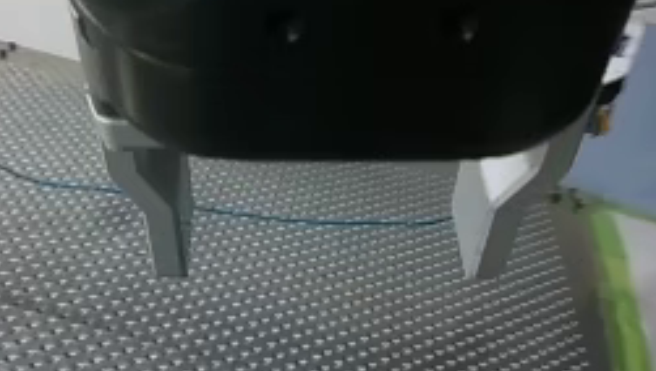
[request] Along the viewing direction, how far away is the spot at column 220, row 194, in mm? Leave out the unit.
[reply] 856
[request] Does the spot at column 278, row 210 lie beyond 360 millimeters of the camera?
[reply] yes
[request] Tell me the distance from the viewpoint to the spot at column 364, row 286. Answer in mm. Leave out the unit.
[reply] 781
